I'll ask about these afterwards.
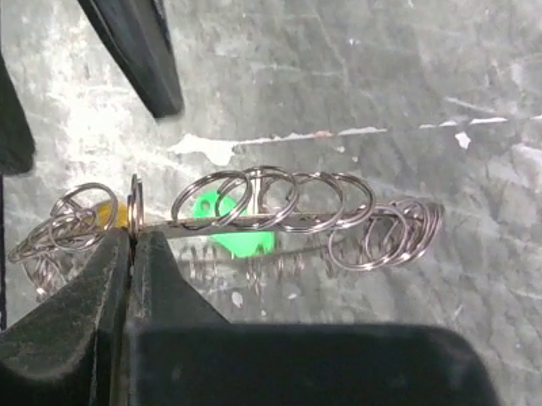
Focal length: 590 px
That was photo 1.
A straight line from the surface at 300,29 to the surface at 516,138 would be 0.123 m long.
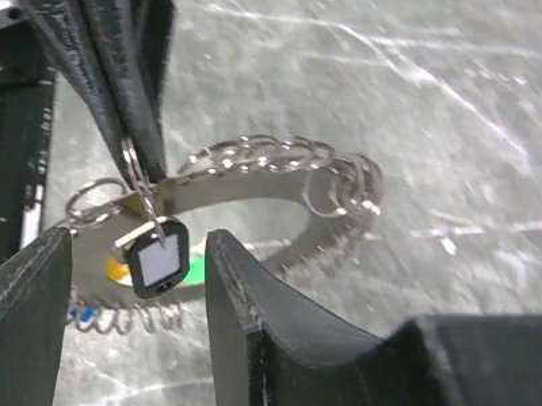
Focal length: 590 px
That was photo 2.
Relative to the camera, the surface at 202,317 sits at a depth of 0.356 m.
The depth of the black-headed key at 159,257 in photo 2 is 0.186 m.
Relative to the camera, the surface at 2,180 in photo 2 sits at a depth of 0.392 m.
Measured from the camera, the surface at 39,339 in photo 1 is 0.075 m away.
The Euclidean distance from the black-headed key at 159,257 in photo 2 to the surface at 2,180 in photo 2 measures 0.260 m.
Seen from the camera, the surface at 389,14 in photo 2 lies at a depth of 0.441 m.
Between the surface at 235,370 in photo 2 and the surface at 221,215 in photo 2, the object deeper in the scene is the surface at 221,215 in photo 2.
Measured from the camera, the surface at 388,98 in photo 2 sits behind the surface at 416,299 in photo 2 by 0.054 m.
